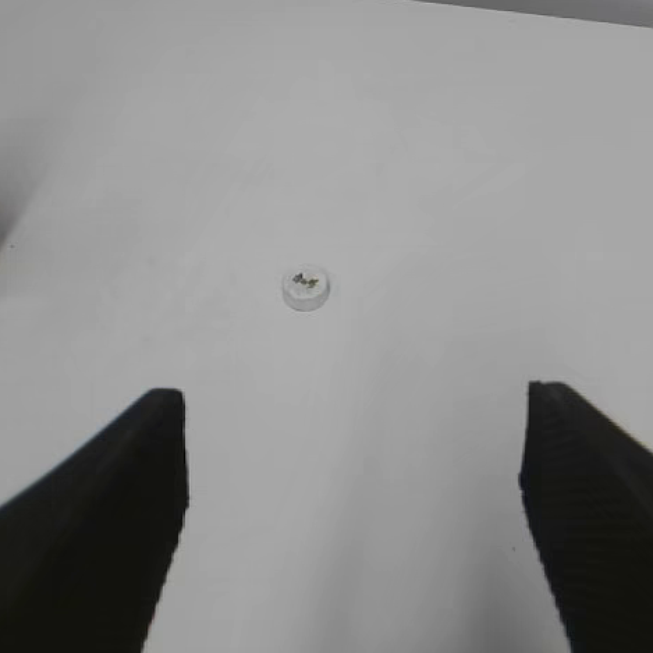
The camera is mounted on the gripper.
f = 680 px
### How much left-right adjustment before the fingers are lined up with the cap at pixel (305, 286)?
[A] right: 1 inch
[B] left: 1 inch
[B]

### How far to go forward till I'm level with the cap at pixel (305, 286)?
[A] 6 inches
[B] 2 inches
[C] 4 inches
[D] 12 inches
[D]

